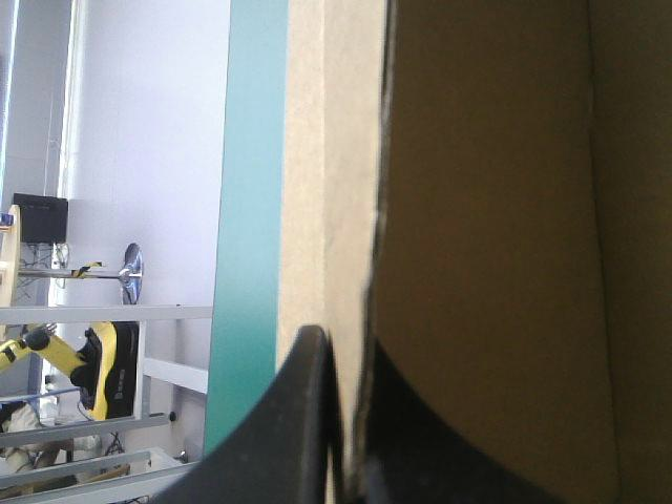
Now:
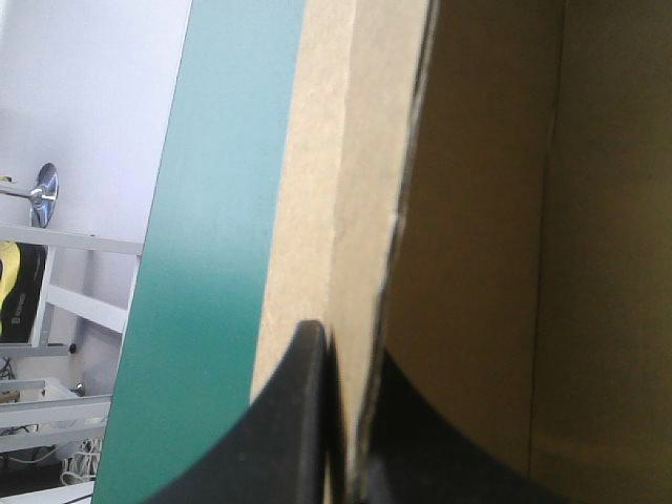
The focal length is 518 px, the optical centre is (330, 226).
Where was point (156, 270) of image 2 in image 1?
[226, 326]
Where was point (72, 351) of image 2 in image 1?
[172, 419]
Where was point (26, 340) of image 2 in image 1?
[130, 413]
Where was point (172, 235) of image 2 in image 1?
[235, 290]
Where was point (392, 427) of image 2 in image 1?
on the gripper
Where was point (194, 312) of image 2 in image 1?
[264, 362]
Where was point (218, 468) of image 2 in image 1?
on the gripper
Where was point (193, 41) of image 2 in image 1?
[232, 106]
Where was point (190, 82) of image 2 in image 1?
[233, 144]
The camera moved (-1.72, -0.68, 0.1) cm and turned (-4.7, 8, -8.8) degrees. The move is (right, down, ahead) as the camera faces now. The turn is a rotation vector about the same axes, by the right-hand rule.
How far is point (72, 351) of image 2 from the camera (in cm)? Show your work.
Same point in image 1: (172, 419)
Lens distortion: small
With the camera's turn undone = (172, 419) rotated by (4.7, -8, 8.8) degrees = (68, 349)
Shift in x = 68 - 72 = -4 px, too small to triangulate
Depth by eye ≈ 170.8 cm
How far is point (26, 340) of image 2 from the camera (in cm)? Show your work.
Same point in image 1: (130, 413)
Lens distortion: small
With the camera's turn undone = (130, 413) rotated by (4.7, -8, 8.8) degrees = (23, 338)
Shift in x = 23 - 26 = -3 px, too small to triangulate
Depth by eye ≈ 159.6 cm
